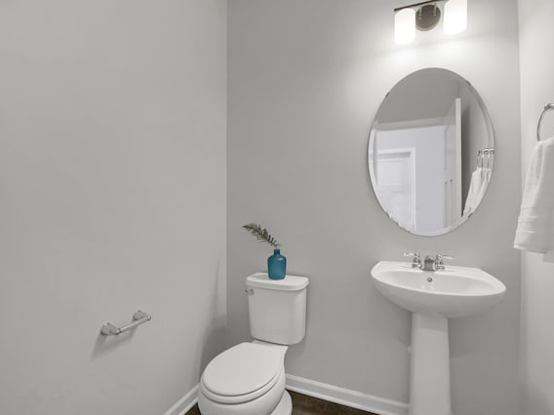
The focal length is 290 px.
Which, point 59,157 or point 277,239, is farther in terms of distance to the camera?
point 277,239

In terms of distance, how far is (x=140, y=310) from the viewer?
55.0 inches

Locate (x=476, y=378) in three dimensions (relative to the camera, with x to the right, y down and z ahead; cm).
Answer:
(103, 89, 144)

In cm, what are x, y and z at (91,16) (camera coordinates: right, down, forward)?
(-74, -76, 117)

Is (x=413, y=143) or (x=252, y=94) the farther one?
(x=252, y=94)

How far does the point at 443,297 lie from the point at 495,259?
19.6 inches

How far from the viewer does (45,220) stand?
104 centimetres

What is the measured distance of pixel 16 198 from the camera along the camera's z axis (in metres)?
0.96

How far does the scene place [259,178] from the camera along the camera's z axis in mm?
1943

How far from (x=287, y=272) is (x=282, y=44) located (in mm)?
1495

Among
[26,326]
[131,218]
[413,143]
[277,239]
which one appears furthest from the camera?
[277,239]

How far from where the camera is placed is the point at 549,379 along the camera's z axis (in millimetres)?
1102

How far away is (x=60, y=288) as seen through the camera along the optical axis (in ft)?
3.55

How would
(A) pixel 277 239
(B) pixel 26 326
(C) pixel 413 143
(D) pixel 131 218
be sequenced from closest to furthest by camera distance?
1. (B) pixel 26 326
2. (D) pixel 131 218
3. (C) pixel 413 143
4. (A) pixel 277 239

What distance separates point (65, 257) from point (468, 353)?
6.25ft

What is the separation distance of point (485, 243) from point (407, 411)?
1019 mm

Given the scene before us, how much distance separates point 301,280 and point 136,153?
113 cm

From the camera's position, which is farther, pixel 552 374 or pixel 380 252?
pixel 380 252

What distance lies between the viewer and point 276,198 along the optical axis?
1.90 m

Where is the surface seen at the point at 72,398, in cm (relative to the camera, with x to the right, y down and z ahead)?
(-77, 73, 112)

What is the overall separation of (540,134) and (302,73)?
4.18 feet

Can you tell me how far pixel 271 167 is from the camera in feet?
6.26

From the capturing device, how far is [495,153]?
141cm
